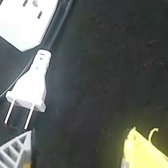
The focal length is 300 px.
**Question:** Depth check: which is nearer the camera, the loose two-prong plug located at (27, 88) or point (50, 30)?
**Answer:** the loose two-prong plug located at (27, 88)

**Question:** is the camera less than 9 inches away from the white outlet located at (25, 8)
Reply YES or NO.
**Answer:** YES

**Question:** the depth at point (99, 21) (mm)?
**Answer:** 213 millimeters

